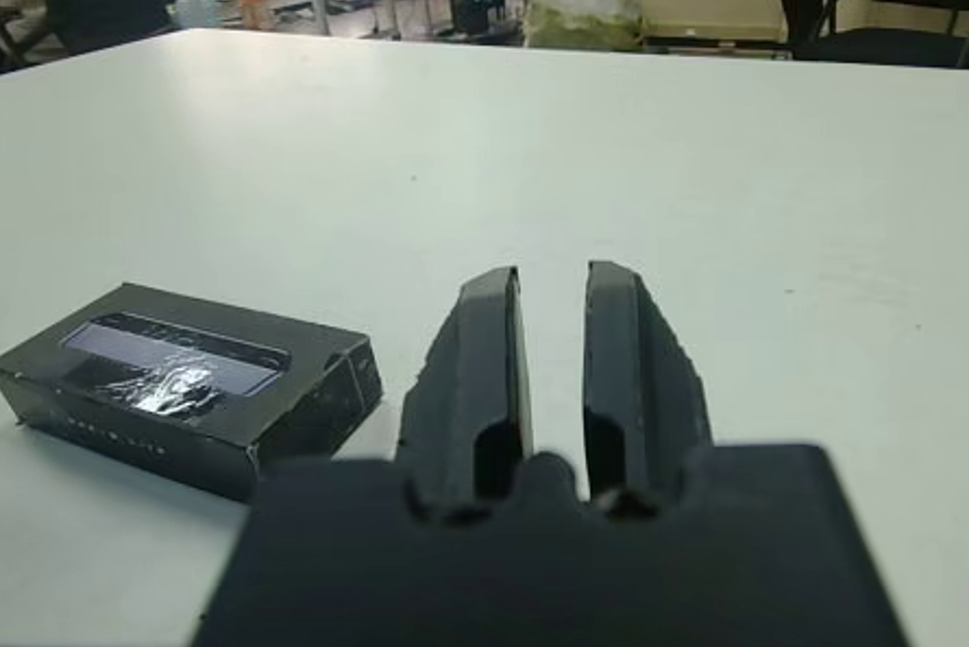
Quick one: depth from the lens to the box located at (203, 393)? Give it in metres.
0.195m
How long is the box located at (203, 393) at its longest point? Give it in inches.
4.8in
